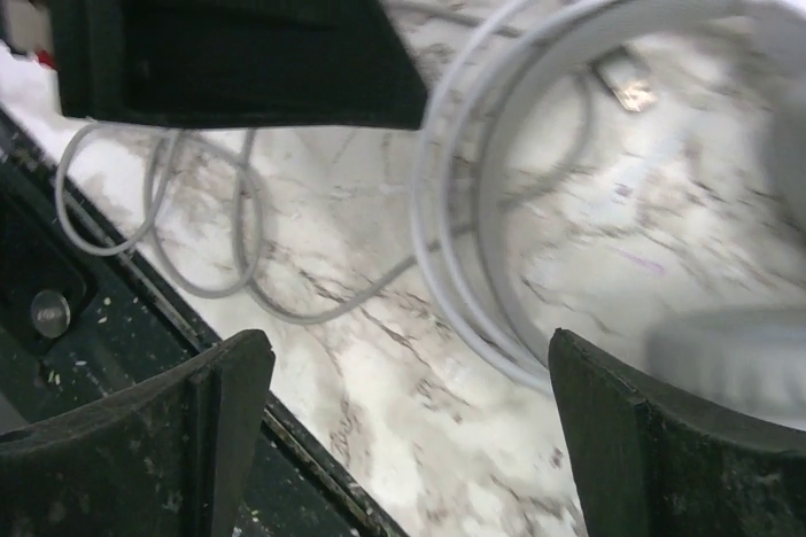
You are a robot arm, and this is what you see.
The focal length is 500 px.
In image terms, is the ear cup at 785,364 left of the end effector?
no
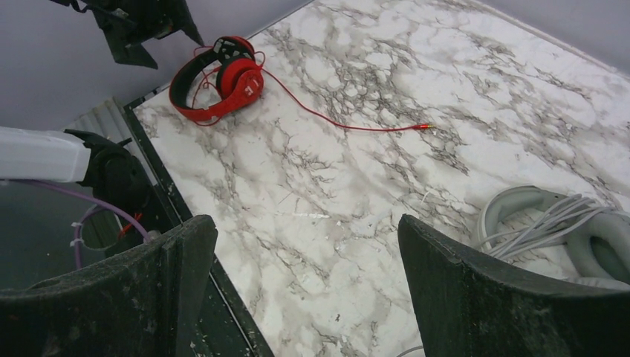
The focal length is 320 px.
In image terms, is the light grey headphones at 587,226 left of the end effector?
no
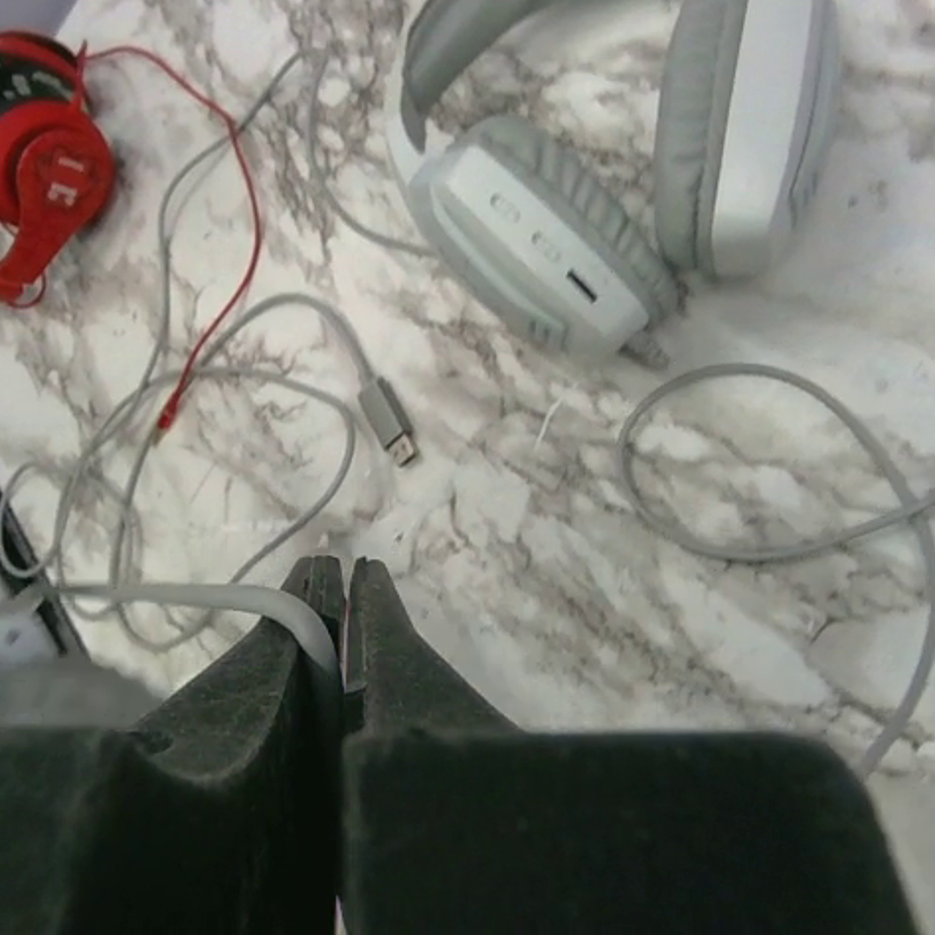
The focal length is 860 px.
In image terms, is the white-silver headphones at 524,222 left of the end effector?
no
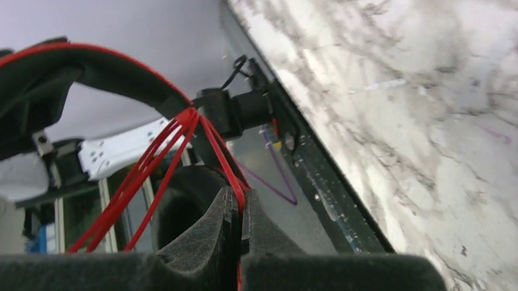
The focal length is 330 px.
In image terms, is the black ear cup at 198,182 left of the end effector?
yes
